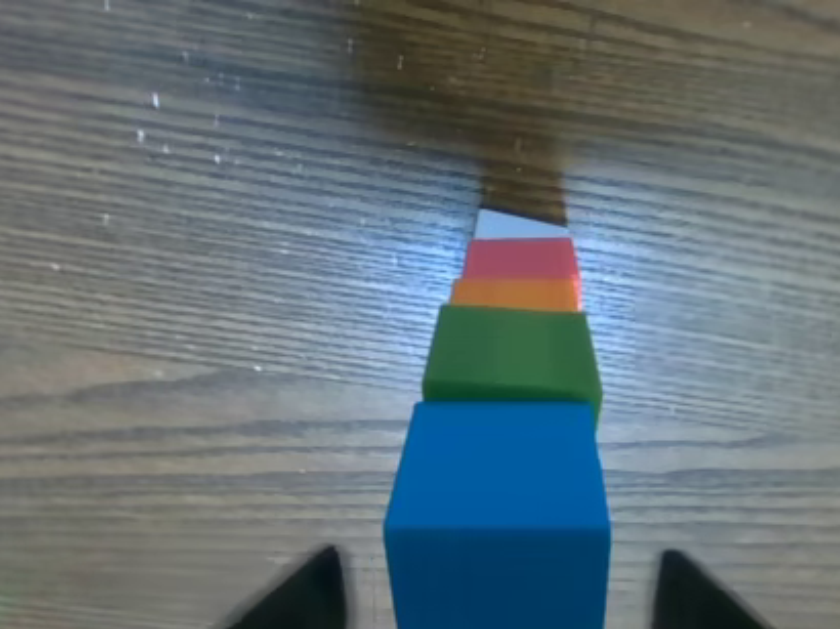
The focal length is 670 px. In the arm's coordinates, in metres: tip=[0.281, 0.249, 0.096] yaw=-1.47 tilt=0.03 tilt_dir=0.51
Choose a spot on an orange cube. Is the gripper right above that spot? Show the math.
Orange cube: pixel (548, 296)
Going straight down, the gripper lands at: (502, 581)
Offset right in the picture ≈ 0.006 m
Offset up in the picture ≈ 0.030 m
Picture right, in the arm's axes = (cos(yaw), sin(yaw)) = (cos(-1.47), sin(-1.47)) = (0.101, -0.995)
Picture up, in the arm's axes = (-sin(yaw), cos(yaw)) = (0.995, 0.101)
Move = offset right · picture right + offset up · picture up = 0.006 · (0.101, -0.995) + 0.030 · (0.995, 0.101) = (0.030, -0.003) m
Goal = tip + move = (0.281, 0.249) + (0.030, -0.003) = (0.311, 0.246) m
Length of the move = √(0.030² + (-0.003)²) = 0.030 m
Lined up (within 0.02 m)? 0.030 ≥ 0.02, so no
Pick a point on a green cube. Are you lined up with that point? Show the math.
Green cube: pixel (511, 355)
Going straight down, the gripper lands at: (502, 581)
Offset right in the picture ≈ 0.000 m
Offset up in the picture ≈ 0.027 m
Picture right, in the arm's axes = (cos(yaw), sin(yaw)) = (cos(-1.47), sin(-1.47)) = (0.101, -0.995)
Picture up, in the arm's axes = (-sin(yaw), cos(yaw)) = (0.995, 0.101)
Move = offset right · picture right + offset up · picture up = 0.000 · (0.101, -0.995) + 0.027 · (0.995, 0.101) = (0.027, 0.003) m
Goal = tip + move = (0.281, 0.249) + (0.027, 0.003) = (0.308, 0.252) m
Length of the move = √(0.027² + 0.003²) = 0.027 m
Lined up (within 0.02 m)? 0.027 ≥ 0.02, so no
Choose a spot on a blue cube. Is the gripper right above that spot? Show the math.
Blue cube: pixel (496, 515)
Going straight down, the gripper lands at: (502, 581)
Offset right in the picture ≈ -0.001 m
Offset up in the picture ≈ 0.023 m
Picture right, in the arm's axes = (cos(yaw), sin(yaw)) = (cos(-1.47), sin(-1.47)) = (0.101, -0.995)
Picture up, in the arm's axes = (-sin(yaw), cos(yaw)) = (0.995, 0.101)
Move = offset right · picture right + offset up · picture up = -0.001 · (0.101, -0.995) + 0.023 · (0.995, 0.101) = (0.023, 0.003) m
Goal = tip + move = (0.281, 0.249) + (0.023, 0.003) = (0.304, 0.252) m
Length of the move = √(0.023² + 0.003²) = 0.023 m
Lined up (within 0.02 m)? 0.023 ≥ 0.02, so no
